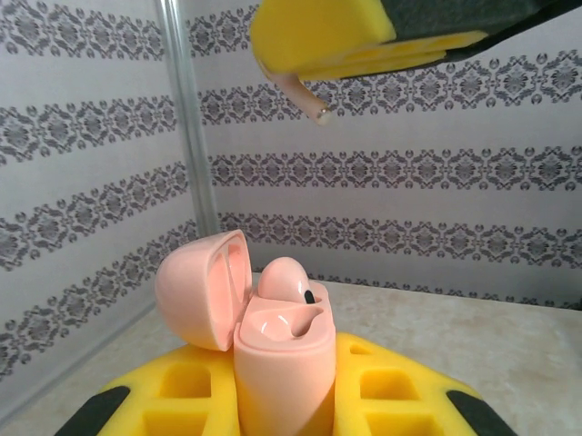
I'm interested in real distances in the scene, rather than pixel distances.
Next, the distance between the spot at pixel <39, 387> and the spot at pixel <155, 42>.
about 618 mm

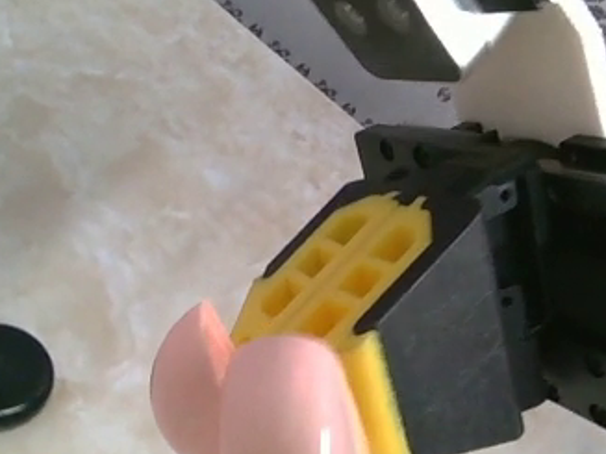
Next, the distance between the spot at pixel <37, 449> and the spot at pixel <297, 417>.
about 249 mm

